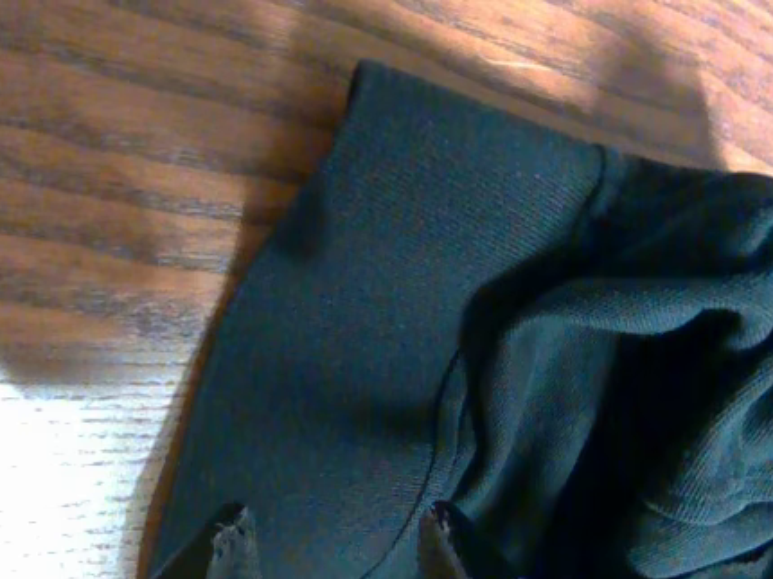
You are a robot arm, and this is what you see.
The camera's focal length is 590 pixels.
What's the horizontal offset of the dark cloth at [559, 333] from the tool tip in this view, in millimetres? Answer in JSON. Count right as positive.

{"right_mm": 54}

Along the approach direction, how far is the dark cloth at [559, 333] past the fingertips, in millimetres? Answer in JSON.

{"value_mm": 54}

